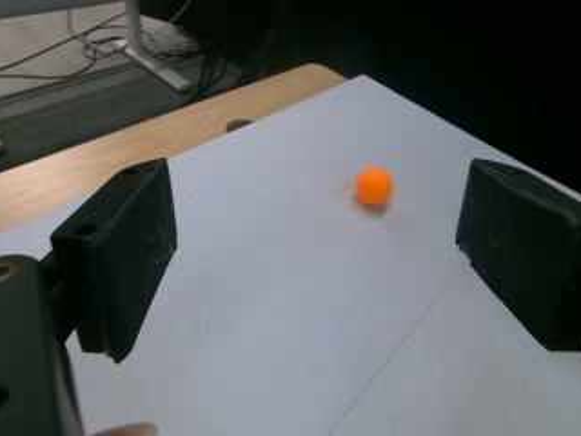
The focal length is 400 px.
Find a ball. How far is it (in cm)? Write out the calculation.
Position in the image: (374, 186)
Edge pixels: (374, 168), (374, 208)
Size in pixels = 208 - 168 = 40 px
Actual size: about 4.2 cm
Depth = focal length * actual size / size in pixels = 400 * 4.2 / 40 = 42.0 cm
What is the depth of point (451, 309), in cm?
35.6
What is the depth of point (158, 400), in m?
0.263
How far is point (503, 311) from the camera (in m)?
0.366
